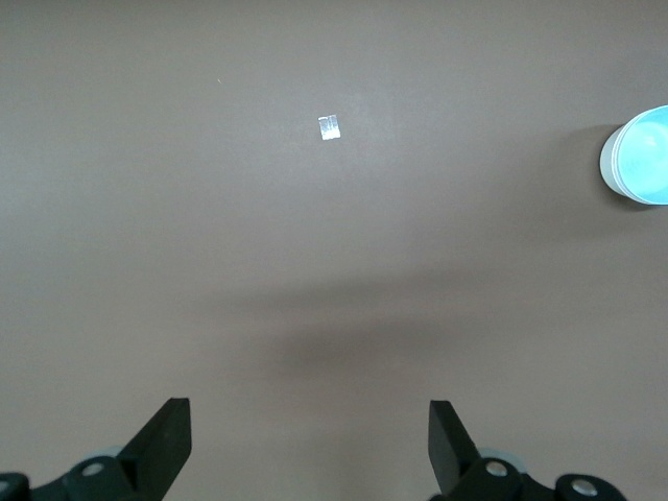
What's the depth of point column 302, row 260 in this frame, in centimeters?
57.3 centimeters

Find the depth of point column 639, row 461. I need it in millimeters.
595 millimeters

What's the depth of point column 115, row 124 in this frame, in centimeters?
55.6 centimeters

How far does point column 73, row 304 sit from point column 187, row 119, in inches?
12.6 inches

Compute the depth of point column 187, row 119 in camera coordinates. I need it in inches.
21.7 inches

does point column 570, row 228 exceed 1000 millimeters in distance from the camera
no

